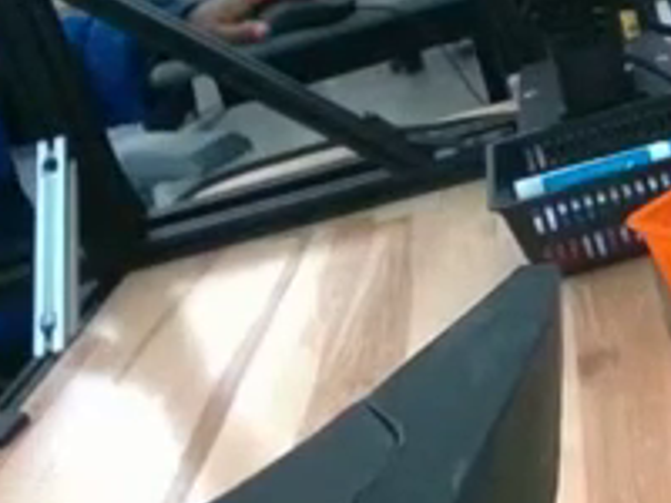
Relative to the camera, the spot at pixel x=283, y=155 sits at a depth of 93.3 cm.
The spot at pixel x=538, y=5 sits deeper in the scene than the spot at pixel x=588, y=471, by 28.3 cm.
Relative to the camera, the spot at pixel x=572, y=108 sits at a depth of 72.3 cm.
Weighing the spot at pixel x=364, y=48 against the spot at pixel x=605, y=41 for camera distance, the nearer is the spot at pixel x=605, y=41.
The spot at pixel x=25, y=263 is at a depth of 86.0 cm.
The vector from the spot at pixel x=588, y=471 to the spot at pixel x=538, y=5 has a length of 37.7 cm.
